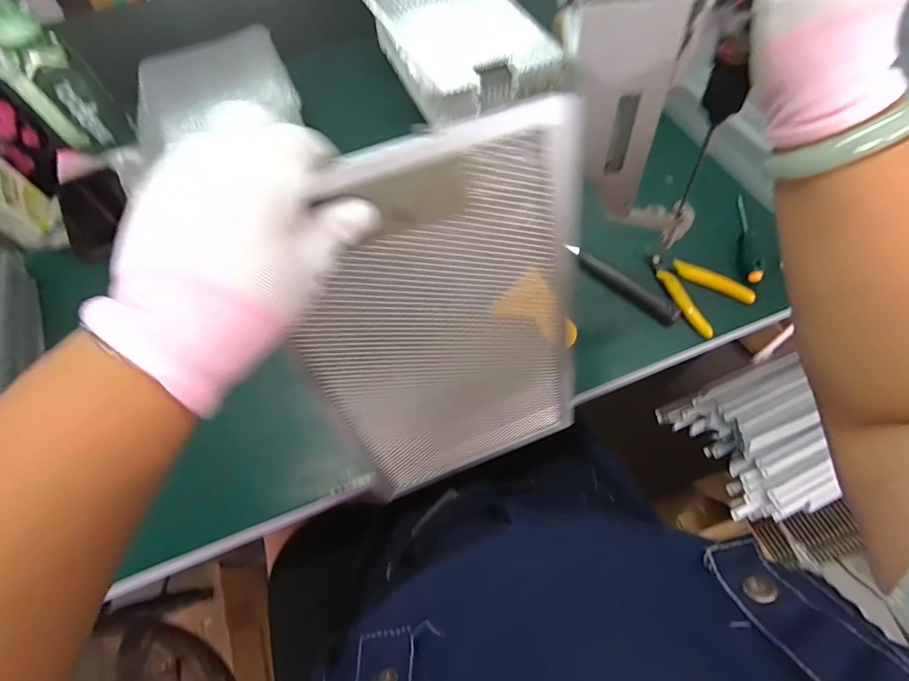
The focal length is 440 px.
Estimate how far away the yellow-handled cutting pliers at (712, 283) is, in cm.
49.7
